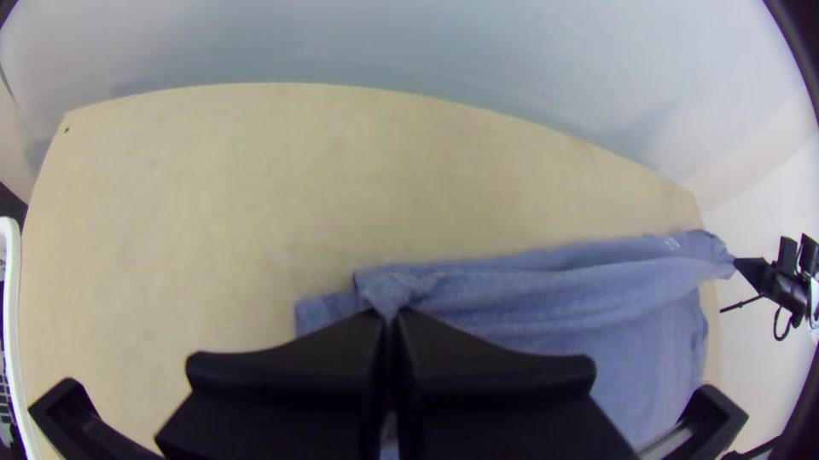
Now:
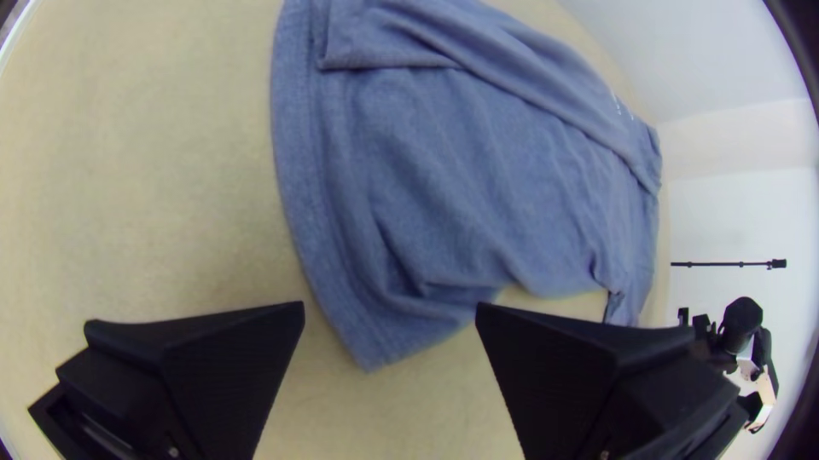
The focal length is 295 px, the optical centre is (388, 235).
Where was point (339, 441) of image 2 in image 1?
out of view
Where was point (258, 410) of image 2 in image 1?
on the gripper
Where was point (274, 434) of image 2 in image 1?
out of view
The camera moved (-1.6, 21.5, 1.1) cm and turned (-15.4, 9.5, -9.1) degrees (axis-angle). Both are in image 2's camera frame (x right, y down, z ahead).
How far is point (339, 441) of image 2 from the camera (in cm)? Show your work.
Match in image 1: out of view, so can't triangulate
Depth: about 14.0 cm
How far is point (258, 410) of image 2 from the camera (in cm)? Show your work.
Match in image 1: it moves with the camera, so can't triangulate
Depth: about 7.0 cm
